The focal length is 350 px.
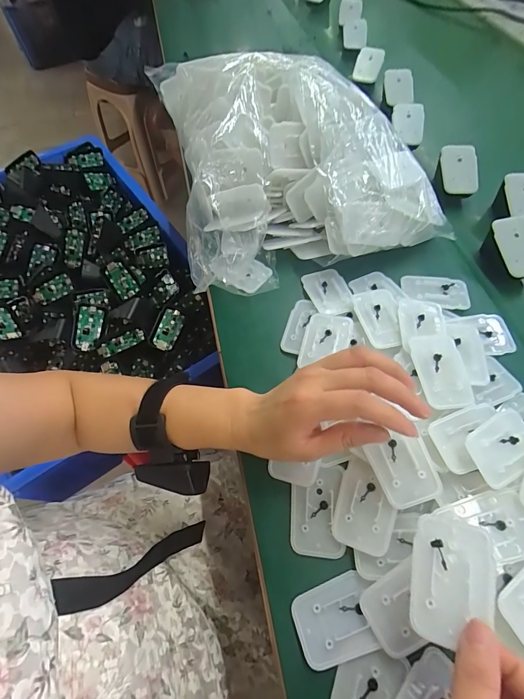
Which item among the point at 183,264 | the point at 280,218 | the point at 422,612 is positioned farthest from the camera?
the point at 183,264

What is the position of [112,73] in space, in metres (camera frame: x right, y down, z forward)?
(-0.476, -0.881, 1.119)

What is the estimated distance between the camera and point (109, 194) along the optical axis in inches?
24.97

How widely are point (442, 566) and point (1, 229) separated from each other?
765mm

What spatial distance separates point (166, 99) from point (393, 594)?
59.3 cm

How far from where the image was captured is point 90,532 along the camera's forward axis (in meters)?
0.36

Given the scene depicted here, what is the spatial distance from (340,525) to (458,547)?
0.08m

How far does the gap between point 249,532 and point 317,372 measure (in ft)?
0.91

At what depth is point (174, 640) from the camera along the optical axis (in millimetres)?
319

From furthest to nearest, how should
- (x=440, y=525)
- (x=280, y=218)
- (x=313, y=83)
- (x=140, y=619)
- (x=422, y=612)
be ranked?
(x=280, y=218) → (x=313, y=83) → (x=140, y=619) → (x=440, y=525) → (x=422, y=612)

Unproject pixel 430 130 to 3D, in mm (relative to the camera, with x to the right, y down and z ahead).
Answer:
(422, -550, 881)

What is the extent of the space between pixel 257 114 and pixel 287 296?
198 mm

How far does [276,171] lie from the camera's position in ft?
1.25

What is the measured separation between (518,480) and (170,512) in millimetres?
343

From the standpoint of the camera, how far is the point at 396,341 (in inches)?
13.18

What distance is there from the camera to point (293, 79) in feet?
1.20

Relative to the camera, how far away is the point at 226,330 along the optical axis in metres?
0.38

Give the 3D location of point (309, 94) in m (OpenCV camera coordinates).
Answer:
(0.046, -0.248, 0.342)

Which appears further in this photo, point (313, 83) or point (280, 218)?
point (280, 218)

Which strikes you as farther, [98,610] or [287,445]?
[98,610]

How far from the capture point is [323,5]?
2.306ft

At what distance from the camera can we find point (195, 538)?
38.7 centimetres

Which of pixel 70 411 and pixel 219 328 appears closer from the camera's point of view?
pixel 70 411
